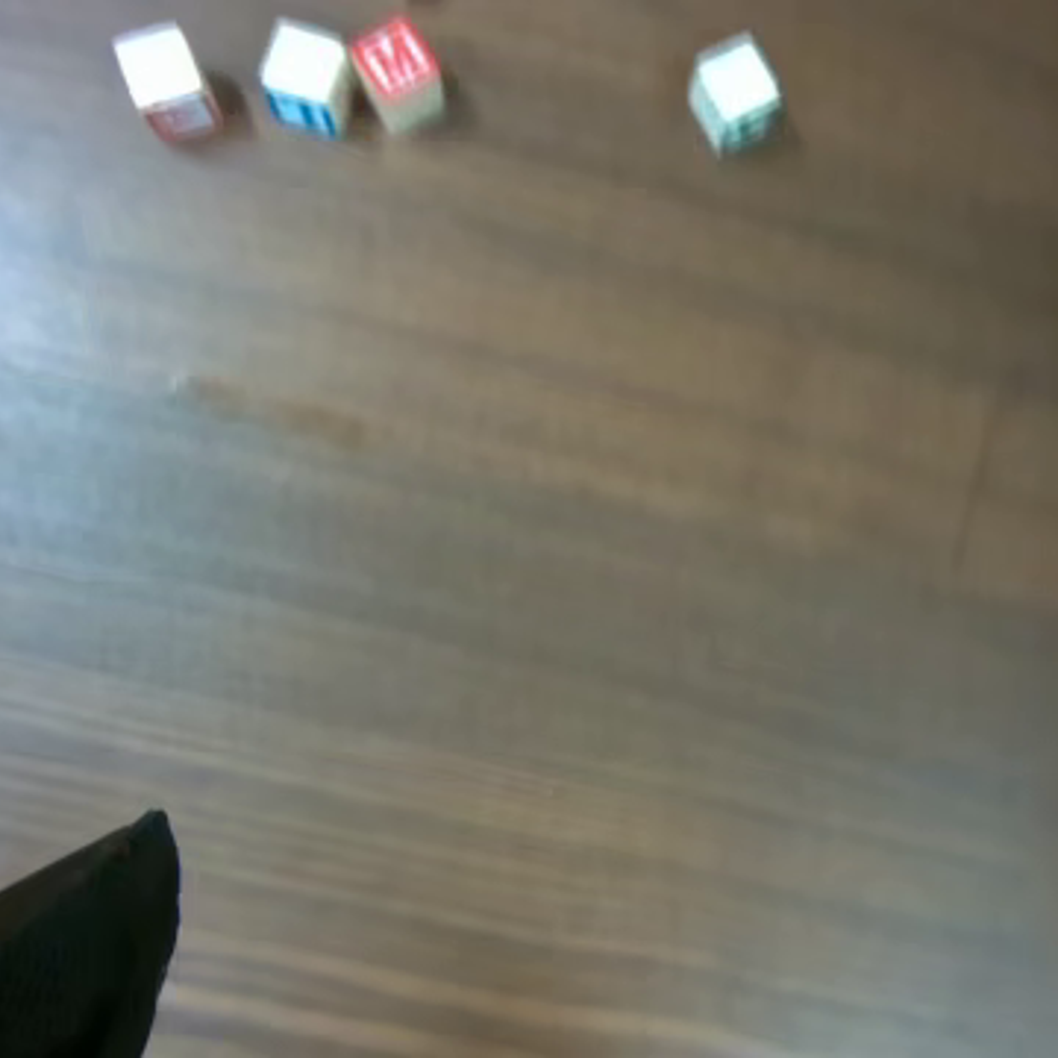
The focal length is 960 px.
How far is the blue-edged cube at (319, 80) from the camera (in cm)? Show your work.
Actual span ≈ 4.0 cm
Endpoints: (262, 66), (353, 89)
Span in pixels = √((353 − 262)² + (89 − 66)²) = 94 px
Distance = focal length × actual span / span in pixels = 960 × 4.0 / 94 = 40.9 cm
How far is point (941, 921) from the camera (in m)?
0.44
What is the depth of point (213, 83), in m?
0.45
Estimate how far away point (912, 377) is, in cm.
47.2
